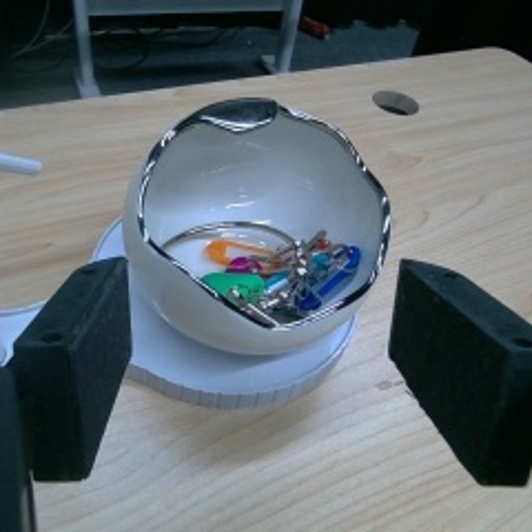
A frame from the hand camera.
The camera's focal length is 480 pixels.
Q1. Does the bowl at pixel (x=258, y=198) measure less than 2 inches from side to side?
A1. no

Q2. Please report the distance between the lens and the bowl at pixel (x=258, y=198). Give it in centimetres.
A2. 29.8 centimetres

